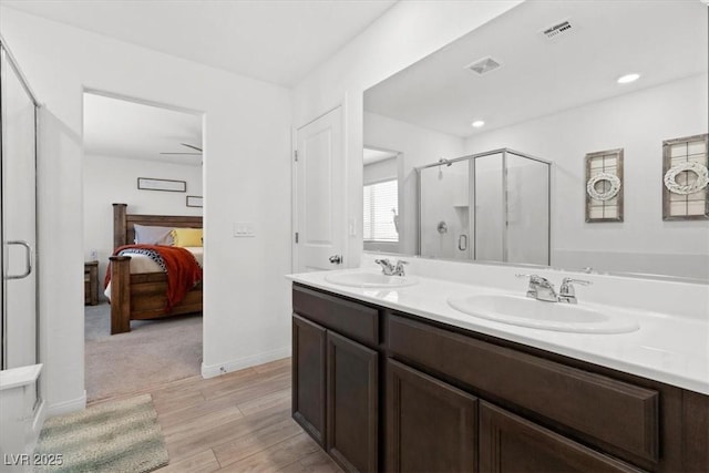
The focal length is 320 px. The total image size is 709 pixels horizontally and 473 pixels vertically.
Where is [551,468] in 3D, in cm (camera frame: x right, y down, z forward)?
(46, 54, 75)

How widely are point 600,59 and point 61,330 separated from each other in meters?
3.04

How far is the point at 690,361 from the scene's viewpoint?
634mm

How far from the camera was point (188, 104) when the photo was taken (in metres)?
2.44

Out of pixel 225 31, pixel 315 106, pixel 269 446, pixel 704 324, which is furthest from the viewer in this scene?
pixel 315 106

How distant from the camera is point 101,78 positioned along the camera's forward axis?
213 centimetres

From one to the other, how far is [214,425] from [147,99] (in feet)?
7.25

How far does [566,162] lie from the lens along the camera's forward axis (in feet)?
3.90

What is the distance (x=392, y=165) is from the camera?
193 centimetres

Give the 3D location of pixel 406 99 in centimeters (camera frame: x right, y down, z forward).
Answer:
(29, -78, 183)

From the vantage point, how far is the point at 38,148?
1.91m

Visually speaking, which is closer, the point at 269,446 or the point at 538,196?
the point at 538,196

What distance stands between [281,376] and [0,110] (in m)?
2.21

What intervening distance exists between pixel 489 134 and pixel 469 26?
52cm

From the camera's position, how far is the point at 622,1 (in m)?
1.07

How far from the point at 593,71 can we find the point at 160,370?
10.7 ft

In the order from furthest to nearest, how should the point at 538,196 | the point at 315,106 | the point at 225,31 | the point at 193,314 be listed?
the point at 193,314, the point at 315,106, the point at 225,31, the point at 538,196

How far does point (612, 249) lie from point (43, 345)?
292 cm

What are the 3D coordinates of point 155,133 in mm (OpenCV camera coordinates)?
(-2593, -1344, 4230)

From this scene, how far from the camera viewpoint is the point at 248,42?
2.25 m

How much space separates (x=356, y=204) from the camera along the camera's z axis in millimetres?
2209

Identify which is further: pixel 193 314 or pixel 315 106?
pixel 193 314
